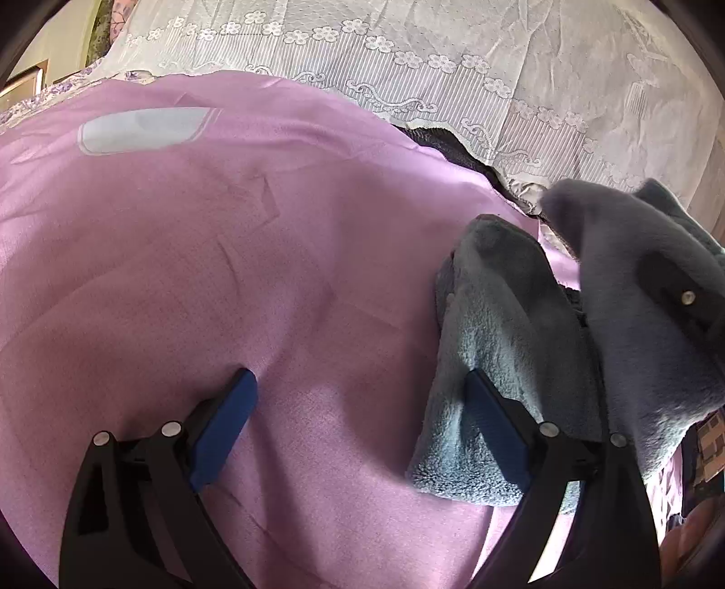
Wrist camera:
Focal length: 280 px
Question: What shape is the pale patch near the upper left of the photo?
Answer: It is an elongated shape with rounded corners, a bit like a stretched oval.

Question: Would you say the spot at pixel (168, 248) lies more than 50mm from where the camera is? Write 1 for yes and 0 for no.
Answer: 1

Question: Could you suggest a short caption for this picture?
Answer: Gripper handling fuzzy cloth over pink fabric

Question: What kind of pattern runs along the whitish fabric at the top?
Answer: It has a row of small flowers above fine vertical lines and curling scrolls.

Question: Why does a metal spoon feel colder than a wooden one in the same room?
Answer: Metal conducts heat away from your skin faster than wood does, so it feels colder even at the same temperature.

